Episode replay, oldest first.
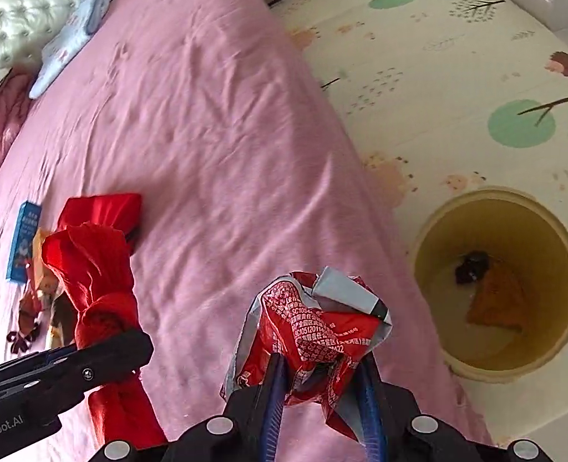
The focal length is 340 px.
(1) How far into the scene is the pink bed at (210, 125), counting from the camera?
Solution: 40.3 cm
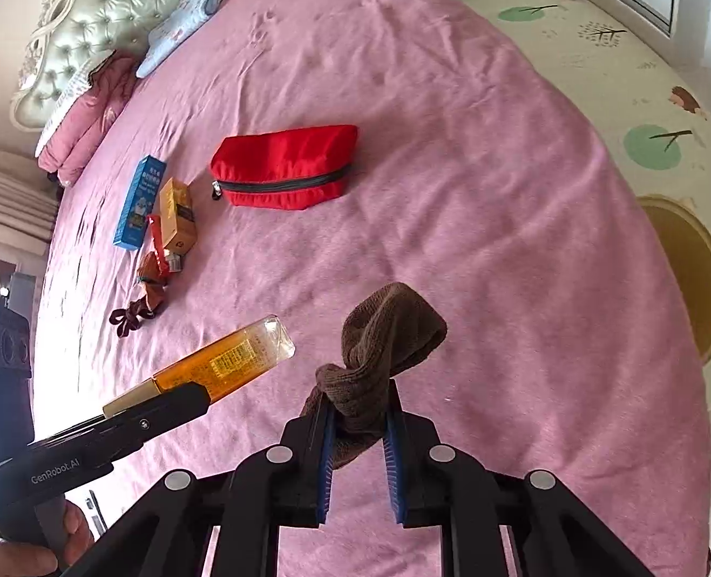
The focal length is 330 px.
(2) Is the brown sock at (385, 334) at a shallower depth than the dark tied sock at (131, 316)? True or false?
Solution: true
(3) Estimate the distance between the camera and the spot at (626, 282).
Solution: 17.8 cm
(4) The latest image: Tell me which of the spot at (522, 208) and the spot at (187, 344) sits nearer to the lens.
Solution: the spot at (522, 208)
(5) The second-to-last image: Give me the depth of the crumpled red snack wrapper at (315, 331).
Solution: 10.1 cm
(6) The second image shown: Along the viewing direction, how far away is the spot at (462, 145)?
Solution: 26.3 cm
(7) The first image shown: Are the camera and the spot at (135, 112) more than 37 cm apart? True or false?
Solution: true
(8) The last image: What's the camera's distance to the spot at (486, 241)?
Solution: 23.4 cm
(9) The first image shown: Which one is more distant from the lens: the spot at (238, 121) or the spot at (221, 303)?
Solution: the spot at (238, 121)
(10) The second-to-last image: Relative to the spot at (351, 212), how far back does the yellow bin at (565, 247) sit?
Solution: 9.0 cm
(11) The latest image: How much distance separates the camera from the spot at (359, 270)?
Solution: 27.5 cm
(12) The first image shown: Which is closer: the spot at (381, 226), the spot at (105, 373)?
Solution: the spot at (105, 373)
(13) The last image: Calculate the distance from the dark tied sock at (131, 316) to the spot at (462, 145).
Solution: 48.2 cm
